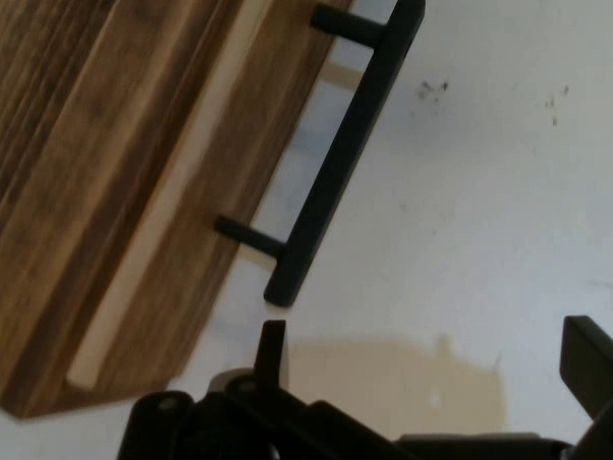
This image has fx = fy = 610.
Question: Checking: how far is the spot at (x=559, y=392) from my camera right now in cm?
Answer: Along the camera's viewing axis, the spot at (x=559, y=392) is 34.6 centimetres out.

Question: What's the distance to the spot at (x=104, y=424) from the camera position in cm?
Answer: The spot at (x=104, y=424) appears at a camera distance of 39.6 centimetres.

Question: Could you work out the distance between the spot at (x=374, y=154) and the spot at (x=289, y=104) in cm?
Answer: From the spot at (x=374, y=154) to the spot at (x=289, y=104) it is 6.3 centimetres.

Question: Measure the spot at (x=319, y=182) to the spot at (x=175, y=355), straight line. [cm]
Answer: The distance of the spot at (x=319, y=182) from the spot at (x=175, y=355) is about 13.8 centimetres.

Question: Can you tell if the spot at (x=175, y=355) is more than 70 centimetres away from the camera? (Y/N)
Answer: N

Question: Looking at this photo, what's the depth of the spot at (x=319, y=182) in cm?
Answer: Relative to the camera, the spot at (x=319, y=182) sits at a depth of 33.0 centimetres.

Question: Camera distance of the spot at (x=374, y=154) in cm?
Answer: Measured from the camera, the spot at (x=374, y=154) is 39.4 centimetres away.

